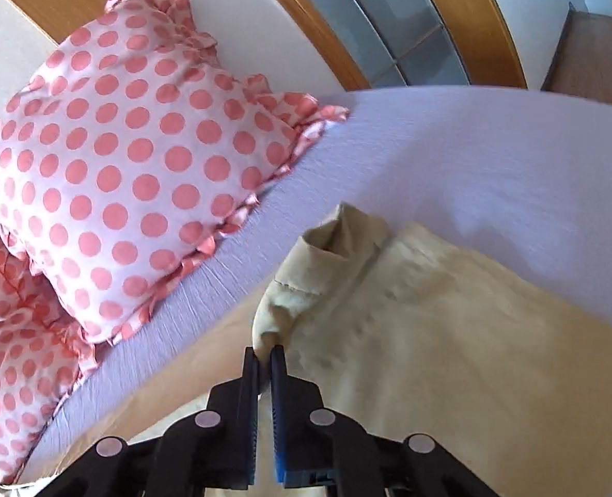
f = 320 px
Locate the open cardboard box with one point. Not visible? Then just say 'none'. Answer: none
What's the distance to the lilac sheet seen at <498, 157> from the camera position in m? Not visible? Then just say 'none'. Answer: The depth of the lilac sheet seen at <498, 157> is 0.199m.
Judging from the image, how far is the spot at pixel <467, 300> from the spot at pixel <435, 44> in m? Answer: Measured point to point, the spot at pixel <467, 300> and the spot at pixel <435, 44> are 1.443m apart.
